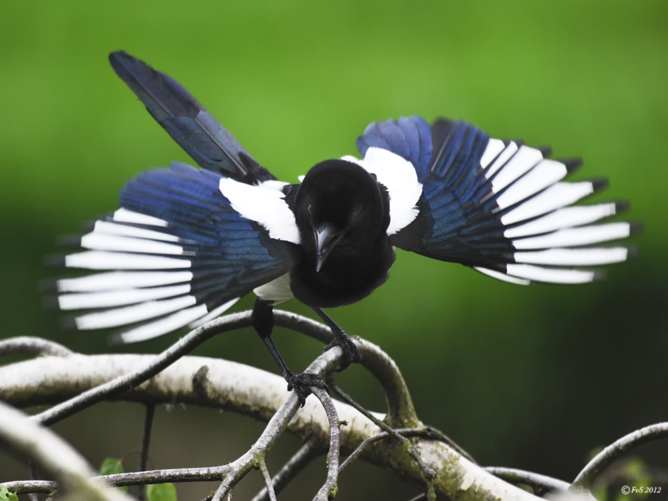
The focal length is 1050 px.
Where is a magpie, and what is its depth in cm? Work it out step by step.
Location: (324, 223)
Endpoints: (59, 259), (624, 203)
Size in pixels = sqrt((624 - 59)^2 + (259 - 203)^2) = 568 px
Physical size: about 44.0 cm
Depth = focal length * physical size / size in pixels = 1050 * 44.0 / 568 = 81.3 cm
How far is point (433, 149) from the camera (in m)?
0.937
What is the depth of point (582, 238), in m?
0.848
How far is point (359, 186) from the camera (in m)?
0.777
